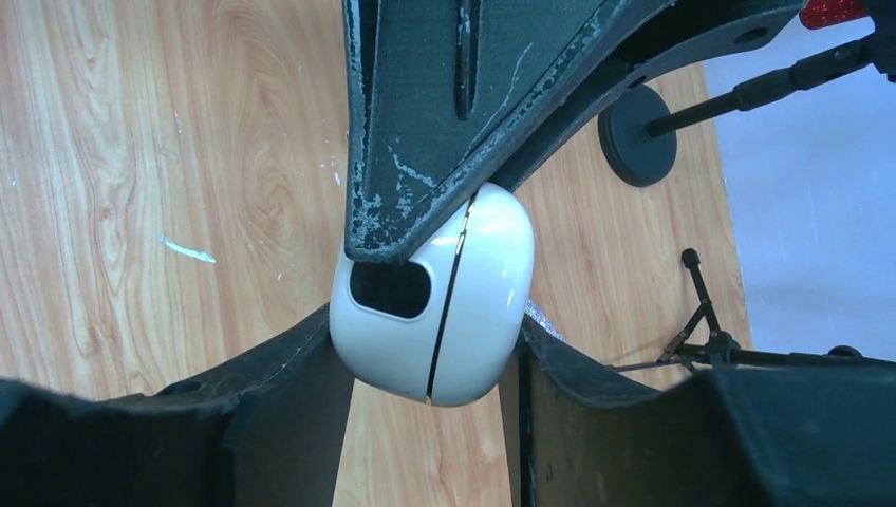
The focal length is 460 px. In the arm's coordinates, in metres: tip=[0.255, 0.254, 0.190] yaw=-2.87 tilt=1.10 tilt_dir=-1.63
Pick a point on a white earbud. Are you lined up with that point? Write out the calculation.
White earbud: pixel (424, 314)
Where the gripper would land if lowered straight down: (298, 308)
Error right in the image ≈ -0.026 m (as if seen from straight overhead; perspective puts the point's pixel right of the landing spot)
Error up in the image ≈ -0.002 m
Image right, in the arm's axes = (cos(yaw), sin(yaw)) = (cos(-2.87), sin(-2.87)) = (-0.963, -0.268)
Image up, in the arm's axes = (-sin(yaw), cos(yaw)) = (0.268, -0.963)
Move = error right · image right + error up · image up = -0.026 · (-0.963, -0.268) + (-0.002) · (0.268, -0.963) = (0.025, 0.009) m
New position = tip + move = (0.255, 0.254) + (0.025, 0.009) = (0.280, 0.263) m
Length of the move = √(0.025² + 0.009²) = 0.027 m
Lined up (within 0.02 m)? 0.027 ≥ 0.02, so no
